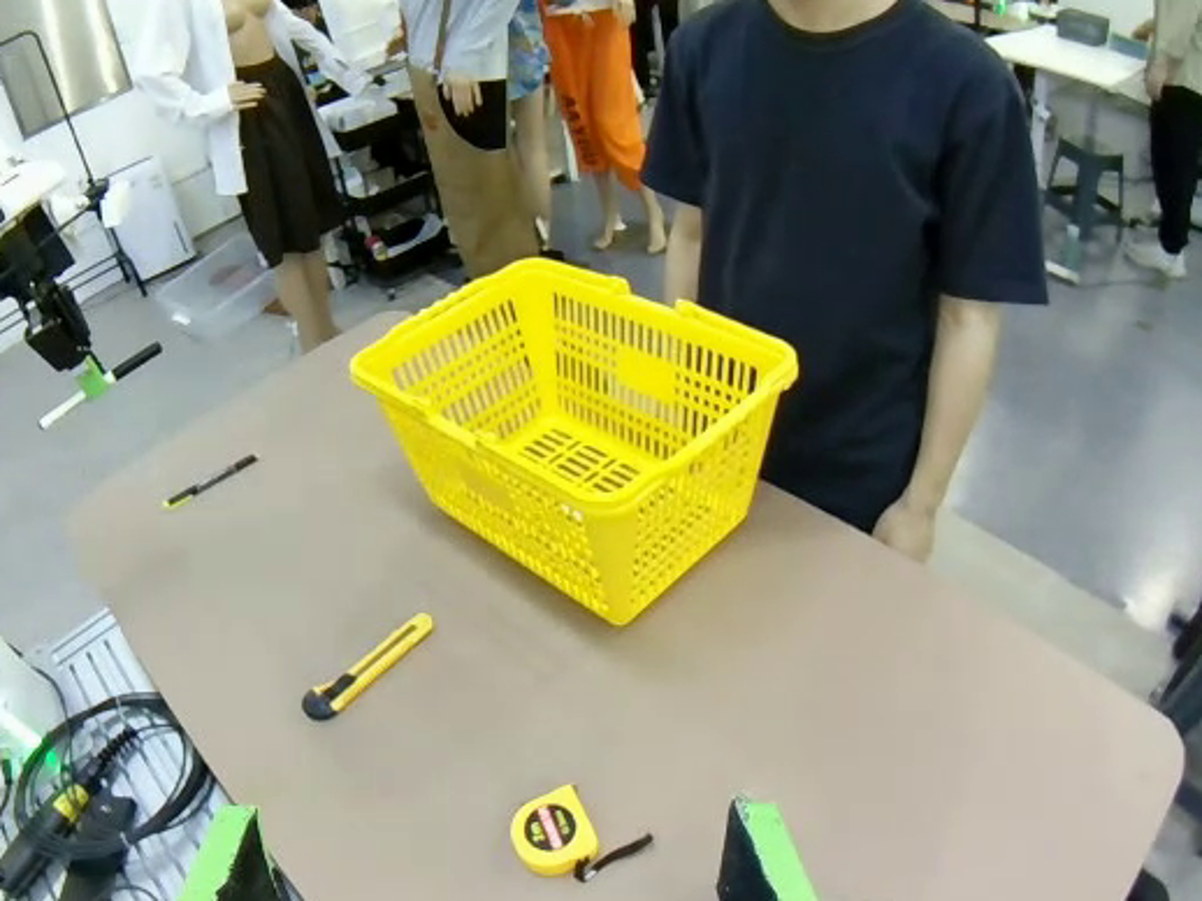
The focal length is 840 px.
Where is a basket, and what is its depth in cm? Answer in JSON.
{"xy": [583, 421], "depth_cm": 93.0}
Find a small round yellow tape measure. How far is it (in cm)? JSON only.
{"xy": [558, 839], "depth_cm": 59.5}
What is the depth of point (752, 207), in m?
0.750
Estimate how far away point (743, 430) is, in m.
0.656
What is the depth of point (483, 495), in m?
0.749
